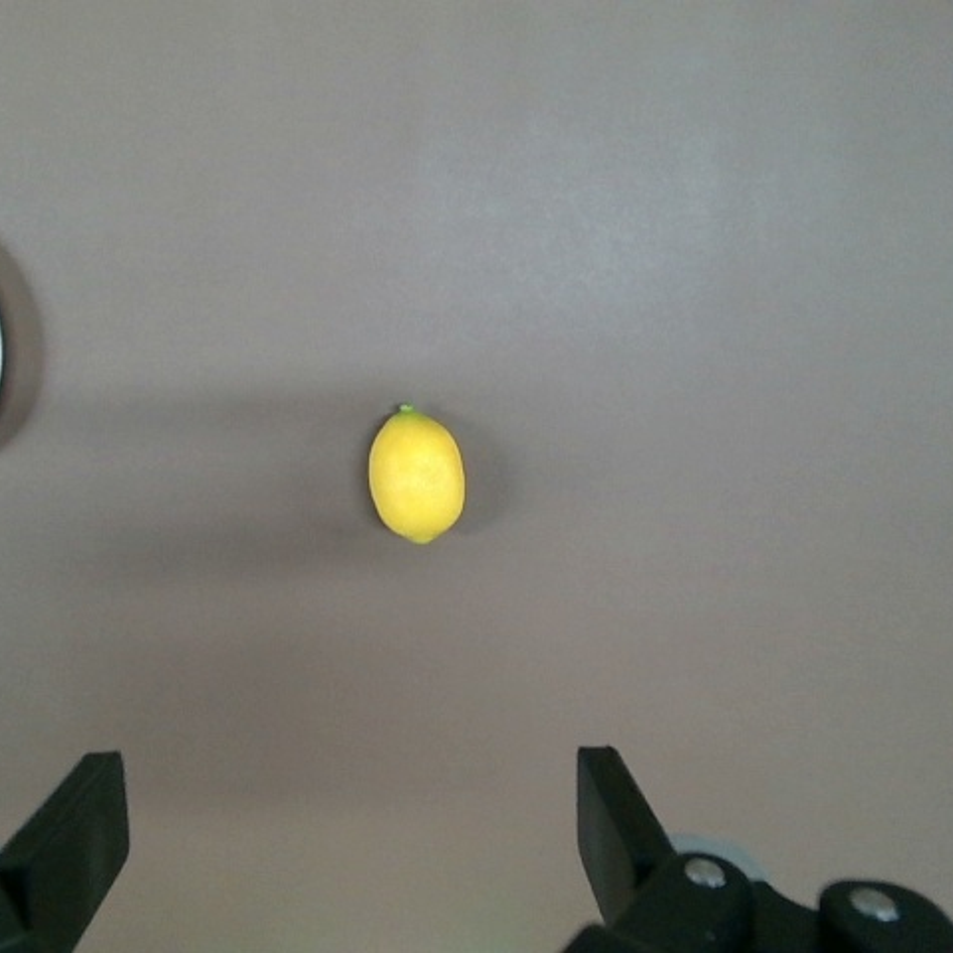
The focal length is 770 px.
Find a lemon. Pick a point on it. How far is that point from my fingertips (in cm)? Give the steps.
Where the fingertips would meet: at (353, 759), depth: about 16.4 cm
Lemon: at (413, 457), depth: about 48.9 cm
Ahead = object depth - fingertip depth = 48.9 - 16.4 = 32.5 cm
Right of the fingertips: about 1.7 cm
Down from the fingertips: about -7.4 cm
Straight-line distance = sqrt(ahead^2 + right^2 + down^2) = sqrt(32.5^2 + 1.7^2 + (-7.4)^2) = 33.4 cm
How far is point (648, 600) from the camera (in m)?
0.562
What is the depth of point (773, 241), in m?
0.503
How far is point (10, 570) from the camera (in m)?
0.588
